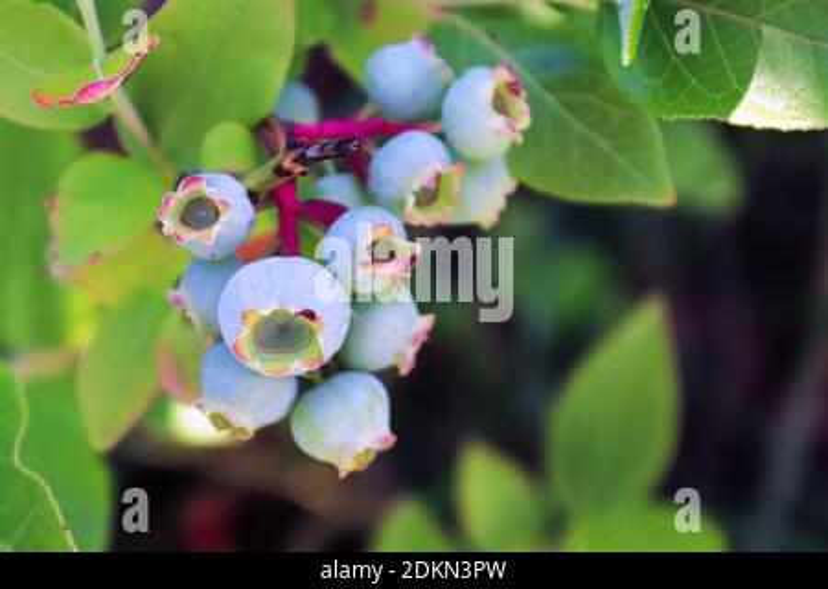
width of the unripe blueberry at (284, 315)? It measures about 1.1 centimeters.
I'm wondering whether the berry cluster at (354, 249) is less wide than 1 centimeter. Write 1 for yes and 0 for no. 0
gripper aperture needed for the green leaf at (567, 111)? It measures about 1.4 centimeters.
Between the unripe blueberry at (284, 315) and the green leaf at (567, 111), which is nearer the lens? the unripe blueberry
How long is the red stem at (356, 129), as best you can tell? 1.4 centimeters.
